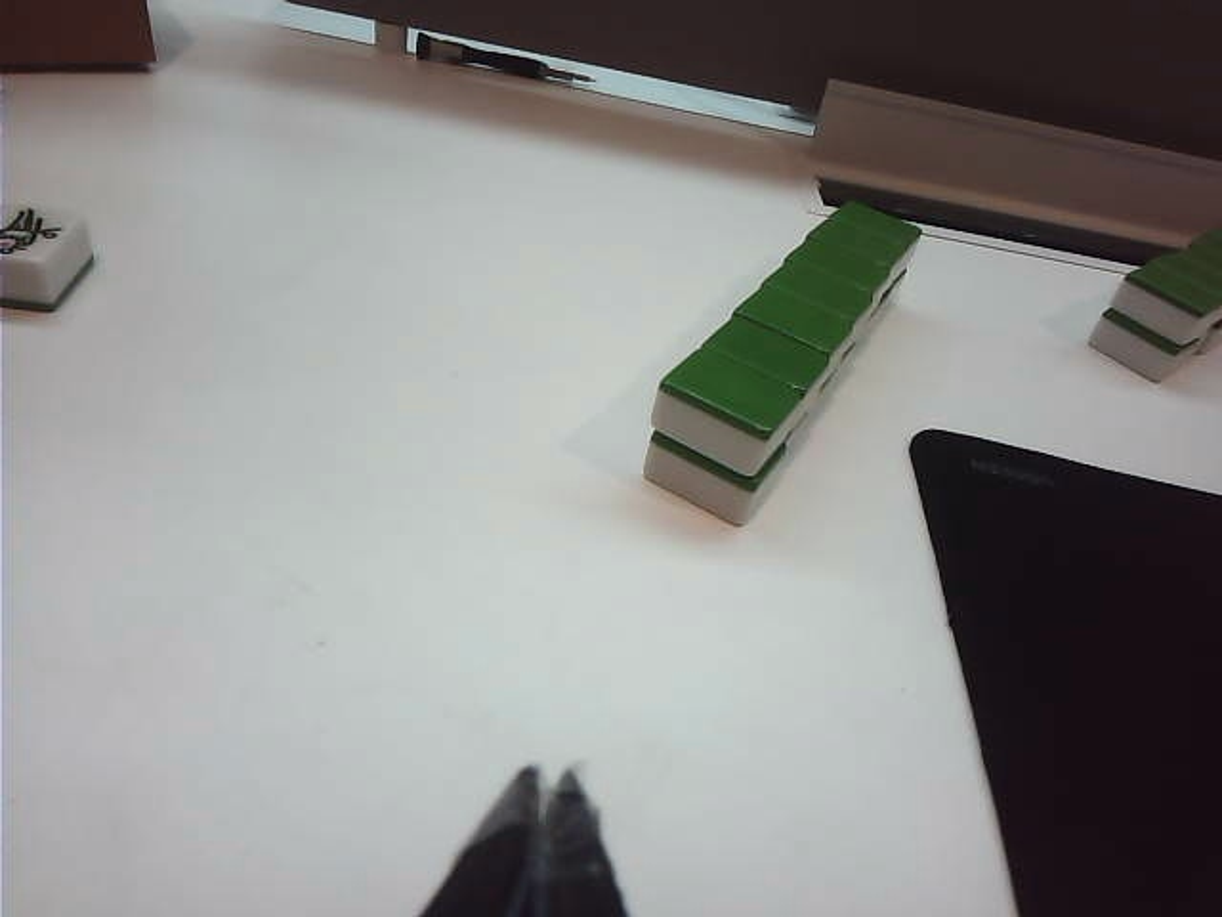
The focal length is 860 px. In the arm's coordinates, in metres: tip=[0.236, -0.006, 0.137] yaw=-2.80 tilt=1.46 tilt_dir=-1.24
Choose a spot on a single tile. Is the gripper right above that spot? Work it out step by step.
Single tile: at (42, 258)
Spot straight below the gripper: below the picture
Error right in the picture ≈ -0.204 m
Error up in the picture ≈ 0.253 m
Picture right, in the arm's axes = (cos(yaw), sin(yaw)) = (cos(-2.80), sin(-2.80)) = (-0.942, -0.335)
Picture up, in the arm's axes = (-sin(yaw), cos(yaw)) = (0.335, -0.942)
Move = error right × picture right + error up × picture up = -0.204 × (-0.942, -0.335) + 0.253 × (0.335, -0.942) = (0.277, -0.170) m
Target = tip + move = (0.236, -0.006) + (0.277, -0.170) = (0.513, -0.176) m
Length of the move = √(0.277² + (-0.170)²) = 0.325 m
Lined up (within 0.02 m)? 0.325 ≥ 0.02, so no
